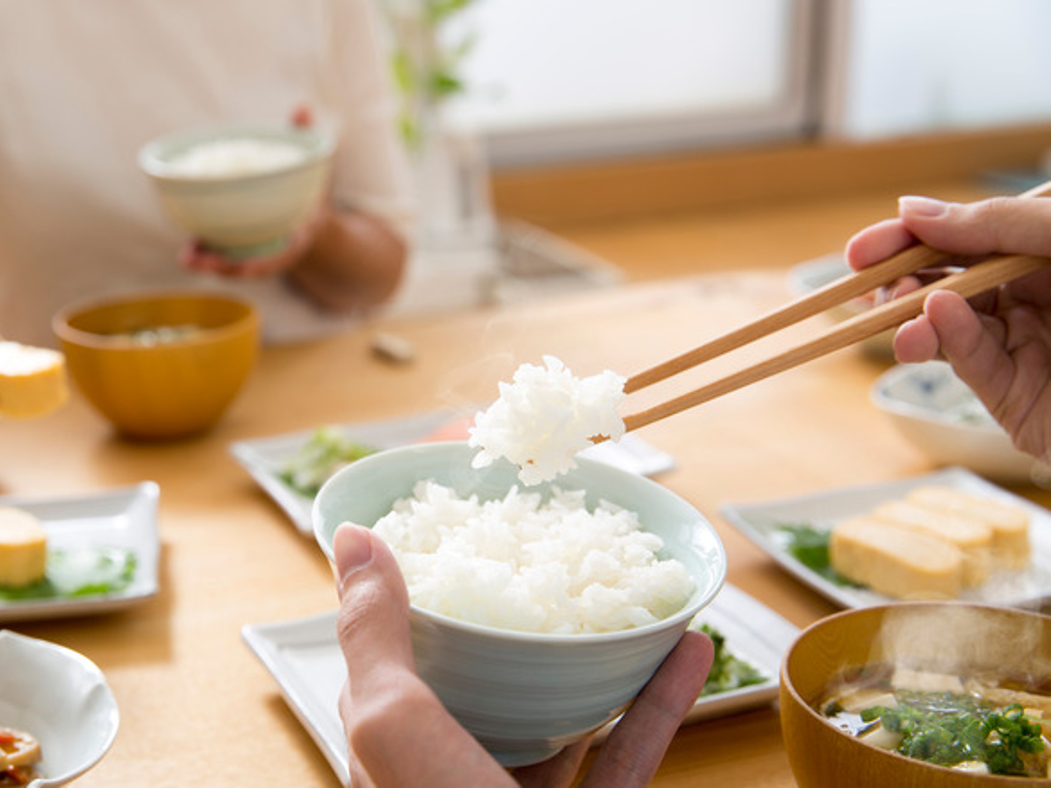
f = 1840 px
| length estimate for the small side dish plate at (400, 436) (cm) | 21 |
